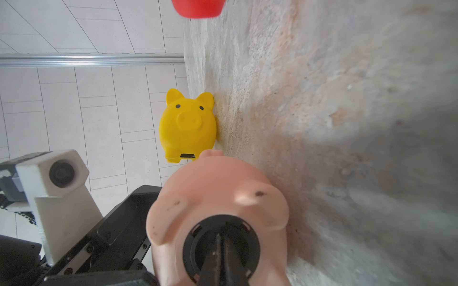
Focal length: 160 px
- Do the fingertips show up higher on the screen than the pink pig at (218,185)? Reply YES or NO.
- NO.
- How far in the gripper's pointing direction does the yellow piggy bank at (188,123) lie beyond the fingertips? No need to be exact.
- Along the tool axis, the yellow piggy bank at (188,123) sits beyond the tool tip by 18 centimeters.
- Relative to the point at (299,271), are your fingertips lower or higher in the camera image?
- In the camera image, the fingertips appear higher than the point at (299,271).
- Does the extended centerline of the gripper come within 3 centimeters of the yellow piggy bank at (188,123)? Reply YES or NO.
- NO
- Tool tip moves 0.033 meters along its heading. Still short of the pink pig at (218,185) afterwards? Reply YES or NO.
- NO
